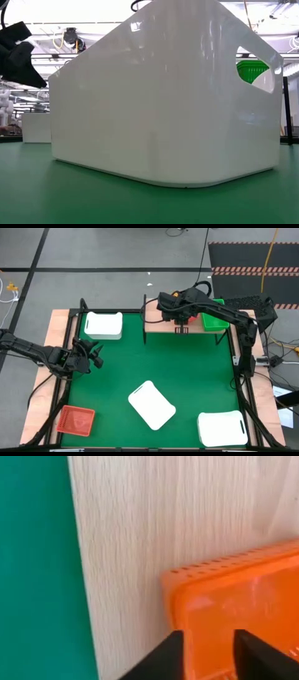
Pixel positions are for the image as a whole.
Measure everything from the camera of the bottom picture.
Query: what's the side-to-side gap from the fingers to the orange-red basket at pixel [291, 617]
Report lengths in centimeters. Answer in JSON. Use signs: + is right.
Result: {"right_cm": 8.0}
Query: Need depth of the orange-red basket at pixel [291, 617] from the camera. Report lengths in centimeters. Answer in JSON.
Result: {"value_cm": 22.6}
